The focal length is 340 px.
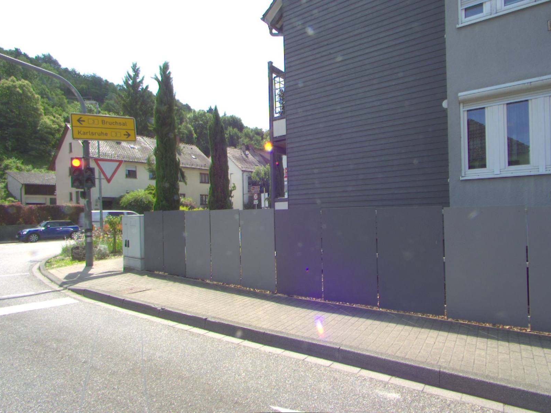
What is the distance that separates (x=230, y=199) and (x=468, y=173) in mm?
8067

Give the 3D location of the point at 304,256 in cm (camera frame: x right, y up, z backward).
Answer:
(48, -78, -552)

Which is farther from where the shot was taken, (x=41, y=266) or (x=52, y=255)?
(x=52, y=255)

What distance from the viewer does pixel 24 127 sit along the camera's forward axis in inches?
2475

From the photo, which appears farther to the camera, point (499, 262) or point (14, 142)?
point (14, 142)

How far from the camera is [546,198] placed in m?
5.24

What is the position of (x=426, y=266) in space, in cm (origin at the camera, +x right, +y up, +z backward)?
(203, -78, -445)

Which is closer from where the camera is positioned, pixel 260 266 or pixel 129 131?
pixel 260 266

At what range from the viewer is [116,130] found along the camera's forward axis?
35.3 feet

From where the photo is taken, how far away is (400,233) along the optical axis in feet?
15.3

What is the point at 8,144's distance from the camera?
60082 millimetres

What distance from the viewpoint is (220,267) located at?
22.2 ft

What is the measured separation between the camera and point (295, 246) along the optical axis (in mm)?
5631

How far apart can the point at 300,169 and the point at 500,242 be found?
19.4ft

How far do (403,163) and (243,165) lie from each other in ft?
152

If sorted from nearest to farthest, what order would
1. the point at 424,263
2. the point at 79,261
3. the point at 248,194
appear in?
the point at 424,263
the point at 79,261
the point at 248,194

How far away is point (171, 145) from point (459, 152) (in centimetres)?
767

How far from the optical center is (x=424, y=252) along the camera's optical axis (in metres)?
4.48

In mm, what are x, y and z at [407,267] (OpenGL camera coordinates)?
(1840, -814, -4619)

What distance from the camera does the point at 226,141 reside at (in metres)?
12.2

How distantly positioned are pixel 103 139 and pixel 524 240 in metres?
10.8

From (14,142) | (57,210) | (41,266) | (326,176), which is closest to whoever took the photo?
(326,176)

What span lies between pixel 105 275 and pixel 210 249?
3078 mm
